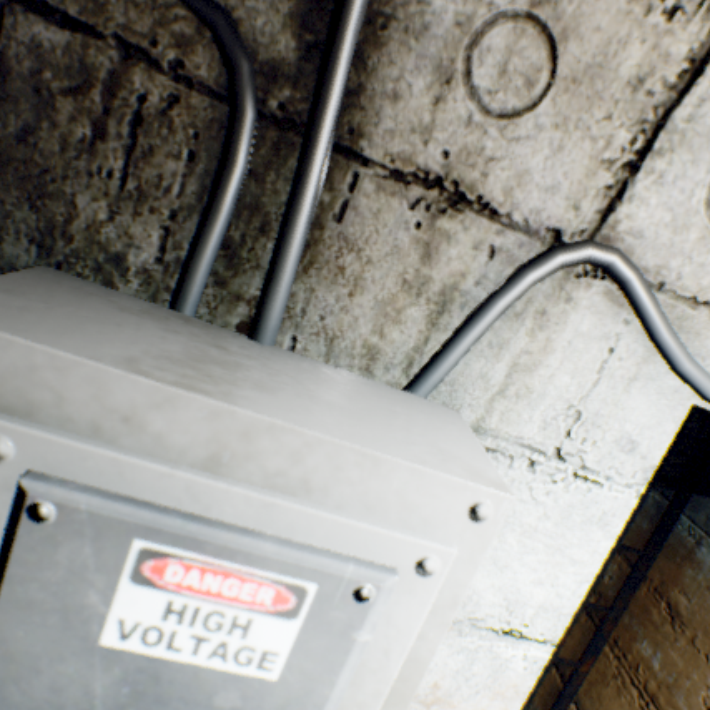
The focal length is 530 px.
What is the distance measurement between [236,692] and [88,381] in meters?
0.35

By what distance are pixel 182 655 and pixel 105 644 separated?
0.07 metres

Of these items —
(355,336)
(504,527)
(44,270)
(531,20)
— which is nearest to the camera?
(531,20)

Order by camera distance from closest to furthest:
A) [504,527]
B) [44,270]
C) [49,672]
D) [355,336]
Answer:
1. [49,672]
2. [44,270]
3. [355,336]
4. [504,527]

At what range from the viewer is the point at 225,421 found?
0.51m

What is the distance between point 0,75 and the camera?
0.67 metres

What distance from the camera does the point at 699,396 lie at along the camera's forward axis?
82 cm

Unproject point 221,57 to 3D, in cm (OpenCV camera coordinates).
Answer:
(-16, -36, 65)

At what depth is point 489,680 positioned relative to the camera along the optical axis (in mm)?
989

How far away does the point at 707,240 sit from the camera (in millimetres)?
740

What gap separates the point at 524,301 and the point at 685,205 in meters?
0.26

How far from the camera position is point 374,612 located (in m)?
0.55

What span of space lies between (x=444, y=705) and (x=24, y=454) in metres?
0.89

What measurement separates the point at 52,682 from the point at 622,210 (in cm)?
87

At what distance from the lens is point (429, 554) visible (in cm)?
55

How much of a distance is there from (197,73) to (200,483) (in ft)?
1.60

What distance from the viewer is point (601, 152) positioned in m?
0.69

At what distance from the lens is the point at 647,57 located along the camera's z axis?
63 centimetres

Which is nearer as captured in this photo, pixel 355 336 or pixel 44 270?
pixel 44 270

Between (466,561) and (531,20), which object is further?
(531,20)

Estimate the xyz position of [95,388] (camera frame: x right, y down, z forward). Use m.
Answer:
(-0.23, 0.03, 0.49)

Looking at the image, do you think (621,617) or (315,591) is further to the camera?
(621,617)

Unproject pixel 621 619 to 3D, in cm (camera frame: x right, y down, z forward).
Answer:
(114, 113, 220)
